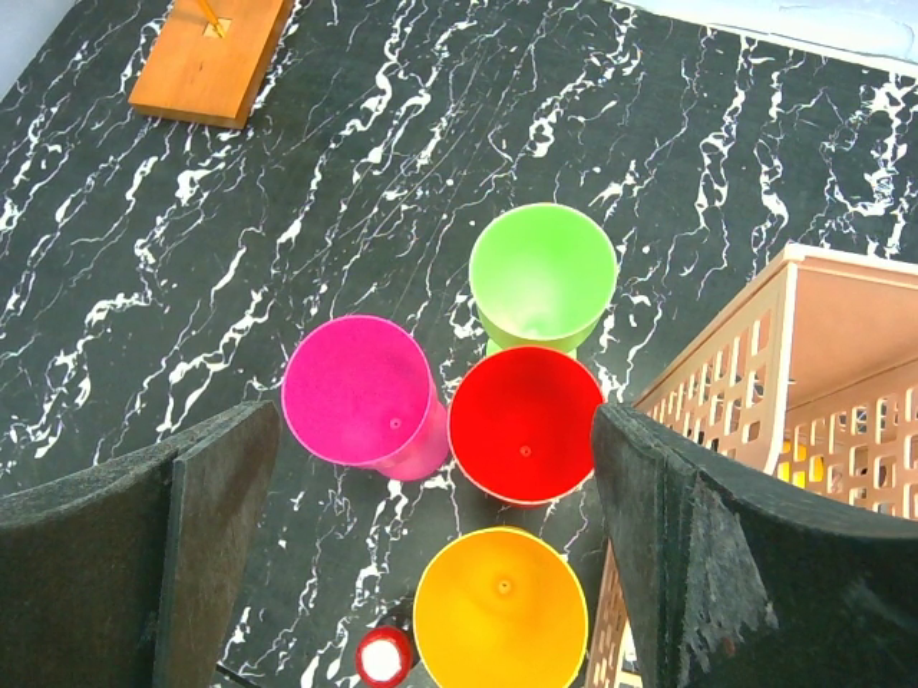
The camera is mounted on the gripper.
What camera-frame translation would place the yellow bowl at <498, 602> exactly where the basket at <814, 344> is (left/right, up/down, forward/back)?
13.8 cm right / 16.8 cm up / 11.0 cm back.
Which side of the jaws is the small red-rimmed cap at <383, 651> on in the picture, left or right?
Left.
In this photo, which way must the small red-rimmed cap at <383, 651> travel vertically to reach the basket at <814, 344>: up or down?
Up.
